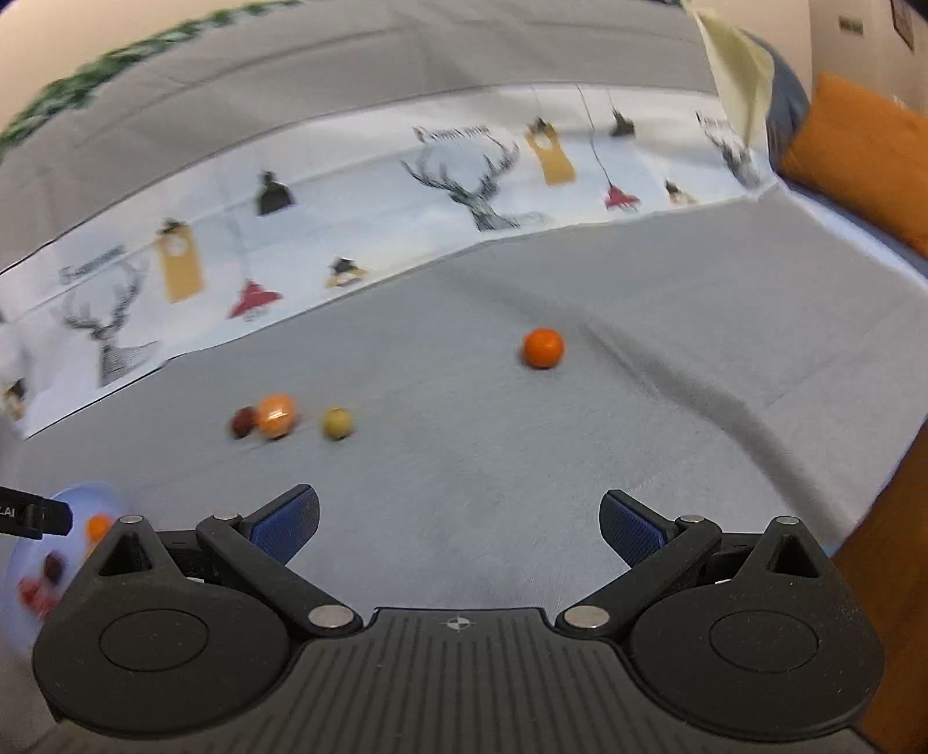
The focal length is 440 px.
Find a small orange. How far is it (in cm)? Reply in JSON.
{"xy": [543, 347], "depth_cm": 37.9}
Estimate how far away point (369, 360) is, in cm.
42.7
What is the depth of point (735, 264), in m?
0.495
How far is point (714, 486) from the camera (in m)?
0.264
